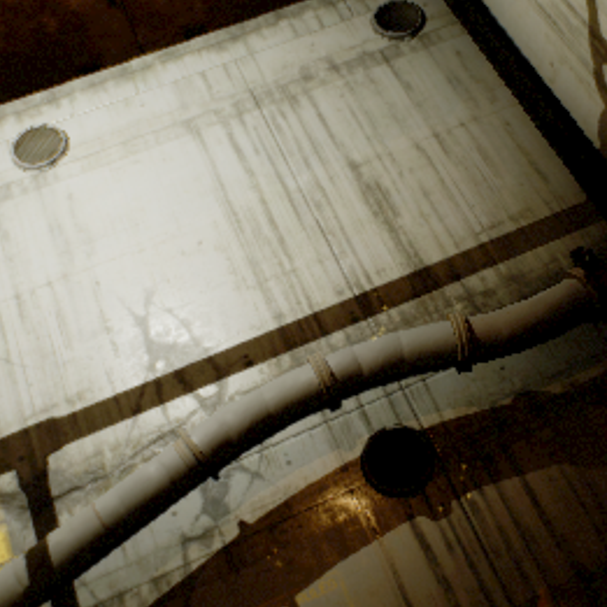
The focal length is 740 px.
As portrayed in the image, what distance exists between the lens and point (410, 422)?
8.45 meters

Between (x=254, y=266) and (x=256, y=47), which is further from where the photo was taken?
(x=256, y=47)

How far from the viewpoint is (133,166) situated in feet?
35.6

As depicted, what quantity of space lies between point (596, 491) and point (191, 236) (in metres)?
5.98

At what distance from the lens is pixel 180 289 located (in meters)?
9.74

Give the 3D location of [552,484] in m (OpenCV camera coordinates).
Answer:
(2.75, 2.00, 7.88)

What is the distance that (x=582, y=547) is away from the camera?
24.7 ft

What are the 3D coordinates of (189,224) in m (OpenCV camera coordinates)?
(-1.48, -1.05, 10.23)

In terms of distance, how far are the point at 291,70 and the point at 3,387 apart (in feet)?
19.8

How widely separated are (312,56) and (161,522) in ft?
23.4

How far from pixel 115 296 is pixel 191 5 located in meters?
4.59

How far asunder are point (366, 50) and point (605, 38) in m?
4.05

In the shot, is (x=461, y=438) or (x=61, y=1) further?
(x=461, y=438)

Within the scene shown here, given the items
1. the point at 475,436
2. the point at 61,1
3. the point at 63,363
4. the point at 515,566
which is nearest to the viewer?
the point at 61,1

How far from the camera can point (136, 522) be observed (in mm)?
7218

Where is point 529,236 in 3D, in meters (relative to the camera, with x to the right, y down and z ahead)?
(2.96, -0.87, 9.46)

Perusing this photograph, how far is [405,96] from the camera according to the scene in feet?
35.7

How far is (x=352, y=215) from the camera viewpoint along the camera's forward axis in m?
9.97

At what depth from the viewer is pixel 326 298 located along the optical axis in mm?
9394

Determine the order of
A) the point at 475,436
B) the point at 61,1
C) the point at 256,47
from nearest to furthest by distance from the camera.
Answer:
the point at 61,1, the point at 475,436, the point at 256,47

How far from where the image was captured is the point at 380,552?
307 inches

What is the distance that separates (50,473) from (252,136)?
528 centimetres

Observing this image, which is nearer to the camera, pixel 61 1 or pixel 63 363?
pixel 61 1
